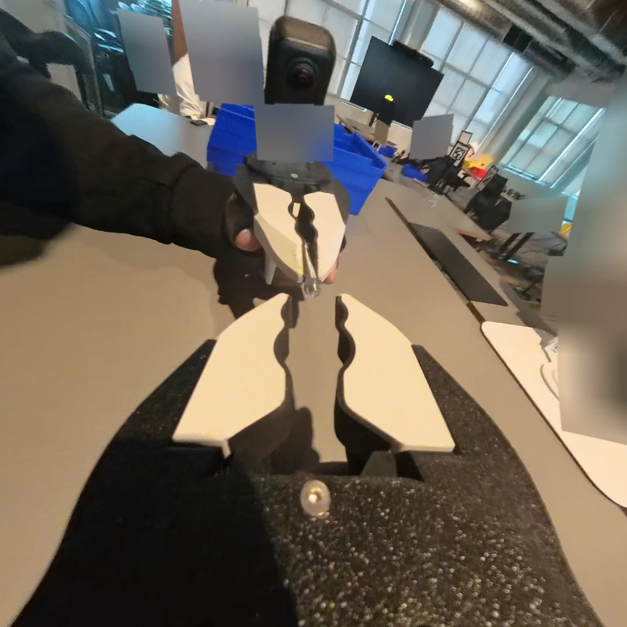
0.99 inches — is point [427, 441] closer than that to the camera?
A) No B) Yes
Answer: A
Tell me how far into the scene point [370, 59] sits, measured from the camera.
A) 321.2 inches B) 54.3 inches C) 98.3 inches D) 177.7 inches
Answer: D
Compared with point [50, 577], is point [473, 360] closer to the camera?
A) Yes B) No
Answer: B
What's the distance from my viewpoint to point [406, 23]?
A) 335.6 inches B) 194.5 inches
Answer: B
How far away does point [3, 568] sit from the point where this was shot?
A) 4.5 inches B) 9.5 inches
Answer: A
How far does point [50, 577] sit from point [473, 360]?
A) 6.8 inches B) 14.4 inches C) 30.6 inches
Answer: B
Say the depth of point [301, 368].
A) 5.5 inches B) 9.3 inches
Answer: B
